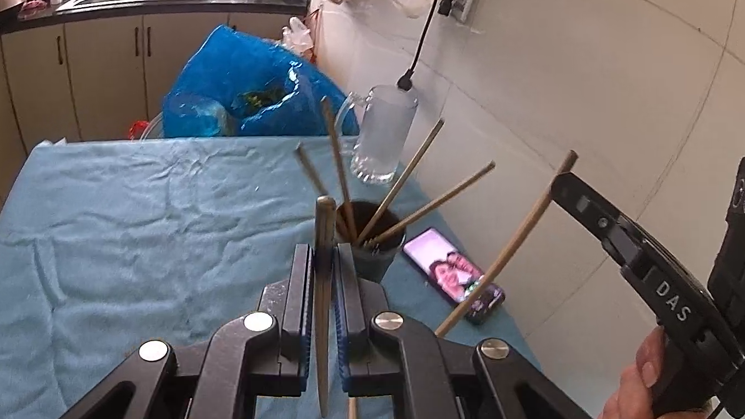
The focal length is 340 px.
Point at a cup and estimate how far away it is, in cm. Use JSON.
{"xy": [389, 108], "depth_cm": 51.1}
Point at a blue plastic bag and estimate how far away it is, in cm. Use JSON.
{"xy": [232, 65], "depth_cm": 79.3}
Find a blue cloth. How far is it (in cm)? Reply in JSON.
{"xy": [118, 246], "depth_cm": 37.2}
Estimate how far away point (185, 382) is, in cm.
6.2
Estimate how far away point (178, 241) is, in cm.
40.4
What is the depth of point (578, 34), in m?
0.376
